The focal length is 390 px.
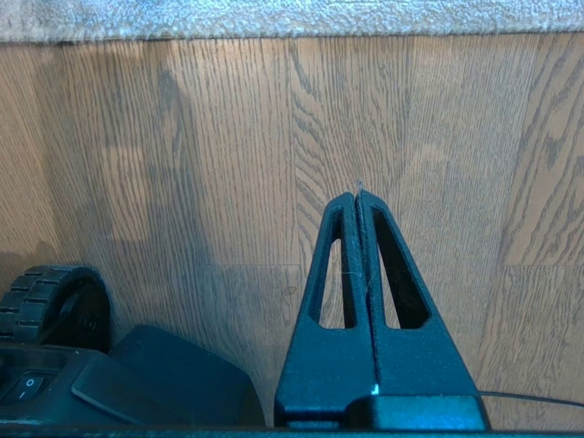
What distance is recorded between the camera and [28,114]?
1.527 ft

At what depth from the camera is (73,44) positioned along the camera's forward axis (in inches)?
16.84

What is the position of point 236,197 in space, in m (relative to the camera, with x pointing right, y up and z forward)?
(-0.065, 0.025, 0.477)

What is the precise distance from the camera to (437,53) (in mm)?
384

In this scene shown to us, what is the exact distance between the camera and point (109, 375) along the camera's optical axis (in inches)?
14.49

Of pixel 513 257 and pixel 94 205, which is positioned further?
pixel 94 205

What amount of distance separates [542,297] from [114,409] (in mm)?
496

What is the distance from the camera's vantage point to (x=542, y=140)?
0.40m

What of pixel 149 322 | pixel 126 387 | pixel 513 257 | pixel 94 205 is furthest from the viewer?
pixel 149 322

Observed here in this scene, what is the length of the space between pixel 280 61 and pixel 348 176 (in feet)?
0.47

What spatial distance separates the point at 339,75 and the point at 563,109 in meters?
0.24

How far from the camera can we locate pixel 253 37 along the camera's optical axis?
0.40m

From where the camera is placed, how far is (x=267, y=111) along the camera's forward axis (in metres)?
0.43

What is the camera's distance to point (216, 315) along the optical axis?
1.813ft

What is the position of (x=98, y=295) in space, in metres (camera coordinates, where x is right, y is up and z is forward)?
(-0.251, -0.100, 0.530)

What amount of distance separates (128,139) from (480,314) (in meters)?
0.49

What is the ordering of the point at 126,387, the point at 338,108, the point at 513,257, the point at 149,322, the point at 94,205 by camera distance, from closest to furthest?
the point at 126,387 < the point at 338,108 < the point at 513,257 < the point at 94,205 < the point at 149,322

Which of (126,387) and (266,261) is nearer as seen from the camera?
(126,387)

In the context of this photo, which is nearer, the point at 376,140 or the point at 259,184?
the point at 376,140

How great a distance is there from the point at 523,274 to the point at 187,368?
44.0cm

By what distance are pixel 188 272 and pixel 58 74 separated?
268 mm

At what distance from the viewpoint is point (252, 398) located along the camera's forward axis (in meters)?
0.57

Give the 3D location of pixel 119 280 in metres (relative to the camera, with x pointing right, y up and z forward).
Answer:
(-0.231, -0.083, 0.548)
